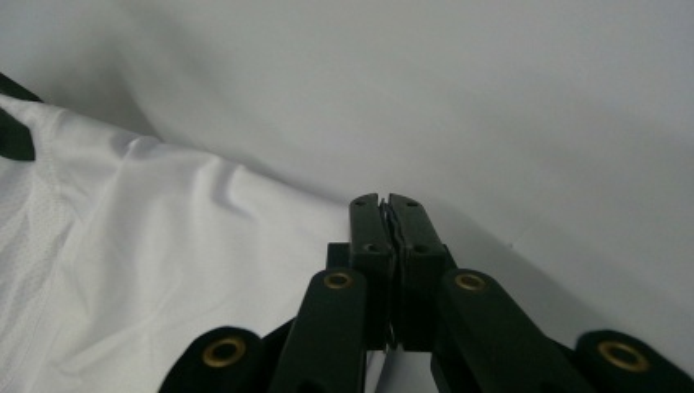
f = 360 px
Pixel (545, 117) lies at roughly 13.4 cm from the camera.
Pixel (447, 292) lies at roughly 6.6 cm from the camera.
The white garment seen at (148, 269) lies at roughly 16.3 cm from the camera.
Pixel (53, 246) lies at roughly 19.0 cm from the camera.
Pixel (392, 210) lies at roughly 9.8 cm from the camera.
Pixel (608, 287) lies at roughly 10.5 cm from the camera.
